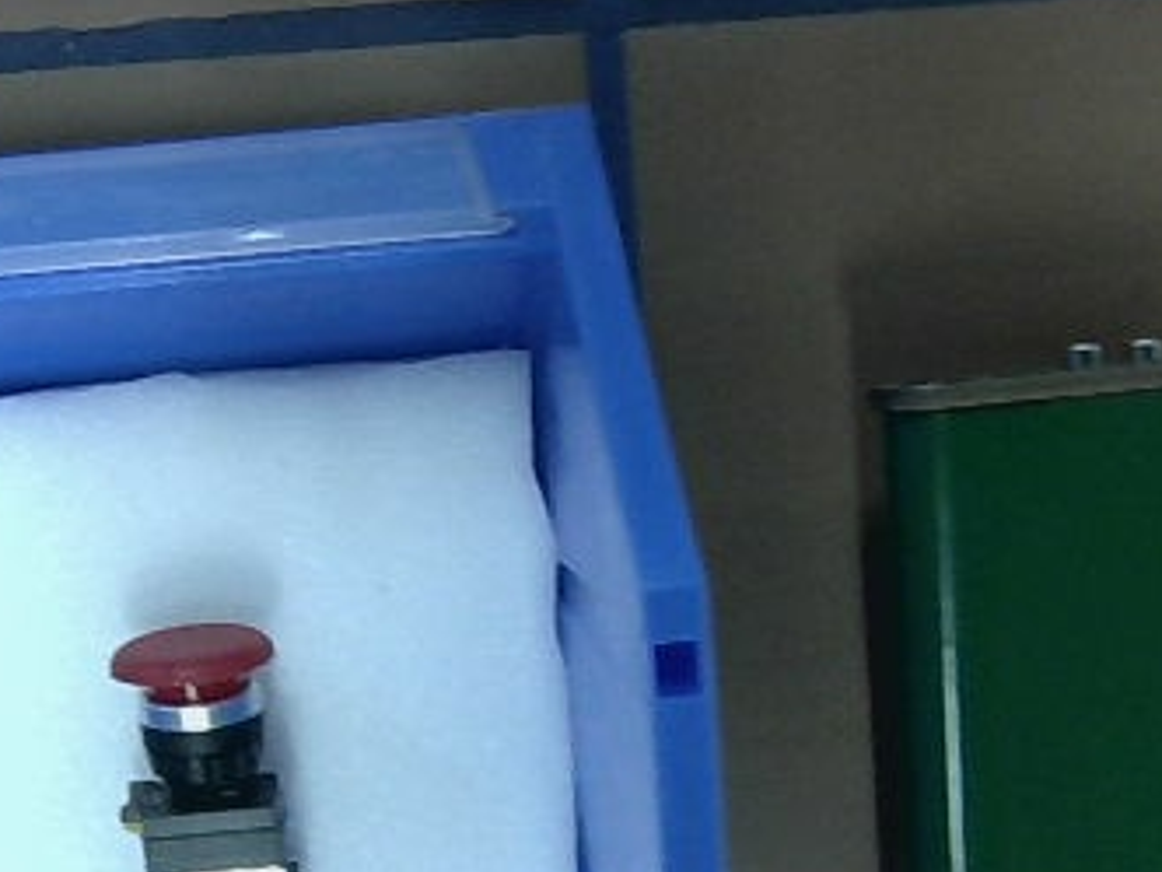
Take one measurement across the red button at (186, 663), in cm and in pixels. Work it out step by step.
Actual span ≈ 3.4 cm
Edges: (113, 663), (264, 663)
Span in pixels = 264 - 113 = 151 px
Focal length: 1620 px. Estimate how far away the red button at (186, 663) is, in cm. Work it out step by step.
Depth = focal length · actual span / span in pixels = 1620 · 3.4 / 151 = 36.5 cm
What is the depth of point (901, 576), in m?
0.37
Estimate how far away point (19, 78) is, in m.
0.40
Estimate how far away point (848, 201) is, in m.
0.41
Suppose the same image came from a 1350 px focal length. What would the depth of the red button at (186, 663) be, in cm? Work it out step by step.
Depth = focal length · actual span / span in pixels = 1350 · 3.4 / 151 = 30.4 cm
